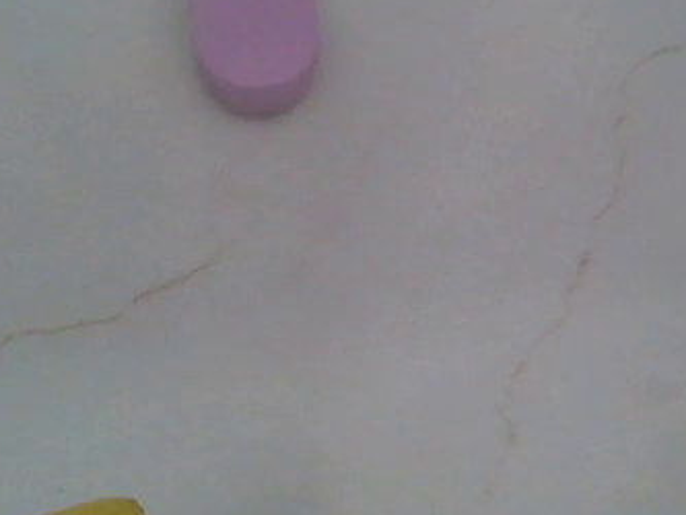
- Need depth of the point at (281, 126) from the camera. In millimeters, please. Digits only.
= 274
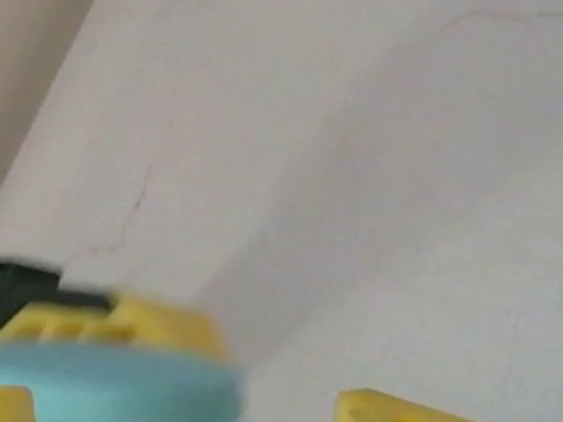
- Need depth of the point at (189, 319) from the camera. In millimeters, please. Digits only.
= 186
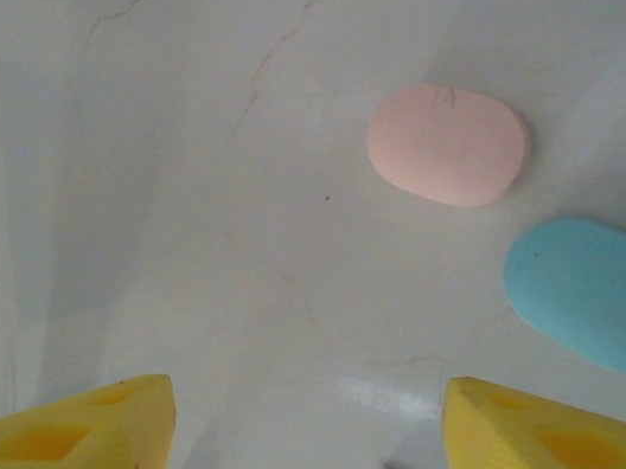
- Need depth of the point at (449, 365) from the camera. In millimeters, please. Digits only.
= 202
